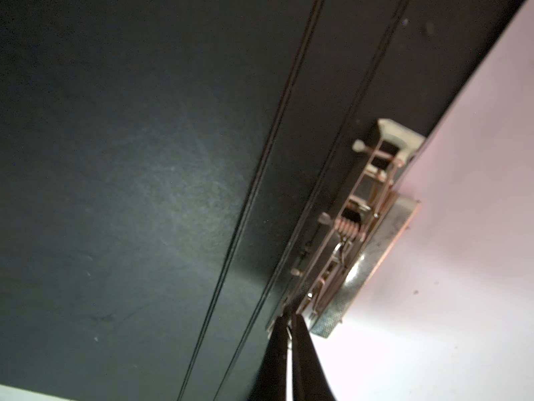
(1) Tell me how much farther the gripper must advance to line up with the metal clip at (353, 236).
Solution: 5 mm ahead.
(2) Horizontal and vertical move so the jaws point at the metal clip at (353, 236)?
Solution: Correction is 25 mm to the right and 40 mm up.
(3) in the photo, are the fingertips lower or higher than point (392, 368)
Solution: The fingertips are higher in the photo.
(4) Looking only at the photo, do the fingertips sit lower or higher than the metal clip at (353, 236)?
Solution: In the photo, the fingertips appear lower than the metal clip at (353, 236).
